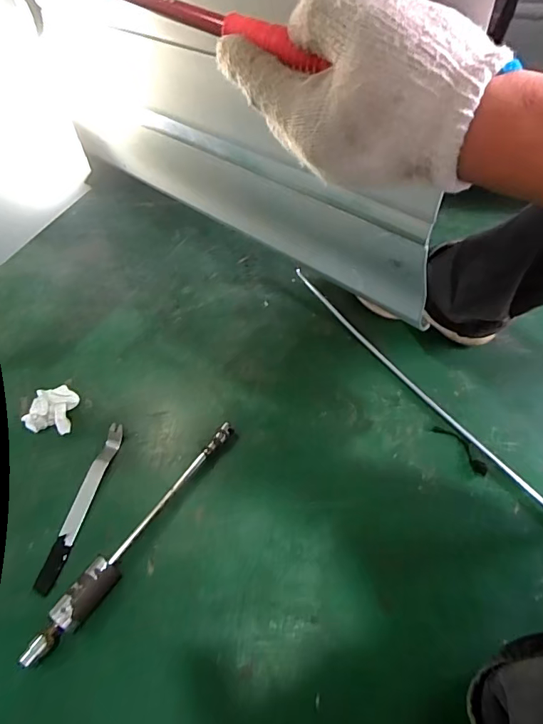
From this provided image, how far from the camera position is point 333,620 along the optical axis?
1.878 feet

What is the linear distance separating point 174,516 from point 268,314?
0.404m

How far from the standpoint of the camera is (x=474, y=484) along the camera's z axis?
675 millimetres

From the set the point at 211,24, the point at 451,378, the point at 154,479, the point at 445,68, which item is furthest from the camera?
the point at 451,378

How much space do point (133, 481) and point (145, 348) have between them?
0.829 ft

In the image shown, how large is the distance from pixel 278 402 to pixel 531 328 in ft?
1.634

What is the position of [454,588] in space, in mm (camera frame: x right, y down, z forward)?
(236, 292, 581)

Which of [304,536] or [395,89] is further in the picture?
[304,536]

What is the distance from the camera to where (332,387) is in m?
0.776

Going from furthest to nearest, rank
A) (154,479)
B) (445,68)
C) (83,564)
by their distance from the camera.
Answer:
(154,479) > (83,564) > (445,68)

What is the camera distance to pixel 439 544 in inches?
24.05

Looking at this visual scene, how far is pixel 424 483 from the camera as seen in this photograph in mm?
667

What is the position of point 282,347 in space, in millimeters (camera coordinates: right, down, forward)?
(20, -27, 816)

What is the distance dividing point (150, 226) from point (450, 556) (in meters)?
0.873

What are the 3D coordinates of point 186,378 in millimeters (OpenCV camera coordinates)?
(-148, 28, 784)

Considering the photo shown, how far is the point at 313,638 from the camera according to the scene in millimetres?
555

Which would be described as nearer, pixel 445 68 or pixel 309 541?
pixel 445 68

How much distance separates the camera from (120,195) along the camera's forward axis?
3.551ft

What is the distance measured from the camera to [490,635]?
54.0 centimetres

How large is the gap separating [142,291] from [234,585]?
56.8cm

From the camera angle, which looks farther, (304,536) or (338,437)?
(338,437)

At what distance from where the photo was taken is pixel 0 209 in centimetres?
56.2

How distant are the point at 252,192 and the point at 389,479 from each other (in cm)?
45.6
